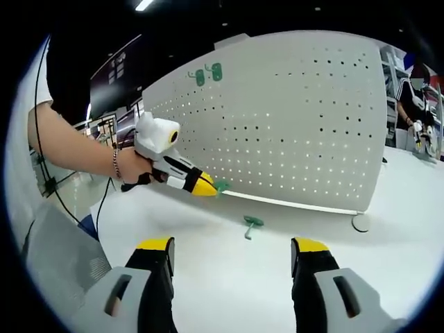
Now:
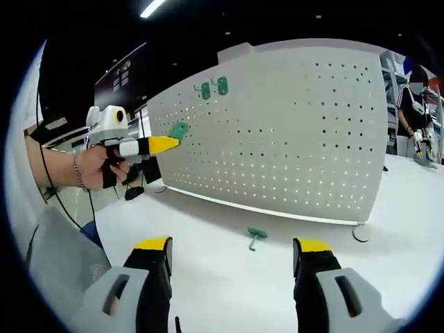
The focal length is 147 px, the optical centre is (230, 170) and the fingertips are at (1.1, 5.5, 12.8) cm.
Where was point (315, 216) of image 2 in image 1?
[312, 203]
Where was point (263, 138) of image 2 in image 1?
[259, 123]
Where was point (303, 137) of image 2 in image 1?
[299, 121]
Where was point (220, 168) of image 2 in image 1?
[215, 155]
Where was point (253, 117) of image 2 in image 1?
[248, 103]
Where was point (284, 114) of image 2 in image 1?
[279, 99]
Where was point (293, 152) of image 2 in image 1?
[289, 137]
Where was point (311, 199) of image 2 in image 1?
[309, 186]
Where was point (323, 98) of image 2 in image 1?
[320, 82]
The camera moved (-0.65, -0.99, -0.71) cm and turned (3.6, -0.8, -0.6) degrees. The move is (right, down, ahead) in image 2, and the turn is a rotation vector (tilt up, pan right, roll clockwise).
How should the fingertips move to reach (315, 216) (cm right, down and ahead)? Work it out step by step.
Match in image 1: (312, 203)
Lens distortion: too large to triangulate
Estimated depth ≈ 28.8 cm
Right of the camera ≈ 19.6 cm
Down from the camera ≈ 10.6 cm
Offset = (right, down, depth) − fingertips = (19.6, 10.6, 28.8) − (1.1, 5.5, 12.8) = (18.5, 5.1, 16.0) cm
Between the fingers? no
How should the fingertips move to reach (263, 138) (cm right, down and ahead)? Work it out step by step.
Match in image 1: (259, 123)
Lens distortion: small
Without the rotation = (259, 123) rotated by (-3.6, 0.8, 0.6) degrees = (261, 133)
Shift in y = 133 − 138 = -5 px, too small to triangulate
Estimated depth ≈ 29.5 cm
Right of the camera ≈ 7.0 cm
Down from the camera ≈ -6.7 cm
Offset = (right, down, depth) − fingertips = (7.0, -6.7, 29.5) − (1.1, 5.5, 12.8) = (5.9, -12.2, 16.7) cm
Between the fingers? no
